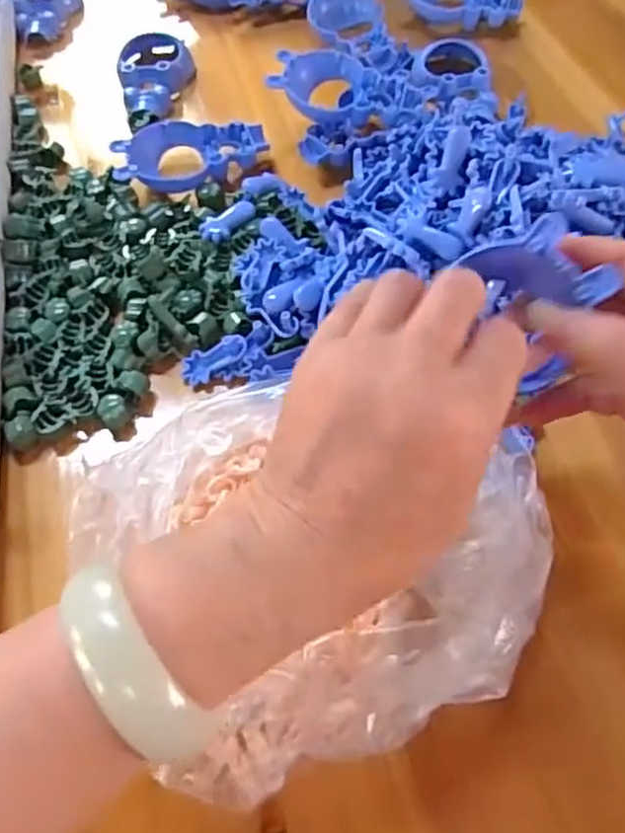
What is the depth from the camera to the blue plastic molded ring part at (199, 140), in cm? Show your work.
Edge pixels: (118, 172), (262, 131)
Actual size parallel to the image plane ≈ 10.2 cm
Apparent size = √((262 - 118)² + (172 - 131)²) = 150 px
Focal length ≈ 680 px
Depth = focal length · actual size / apparent size = 680 · 10.2 / 150 = 46.2 cm
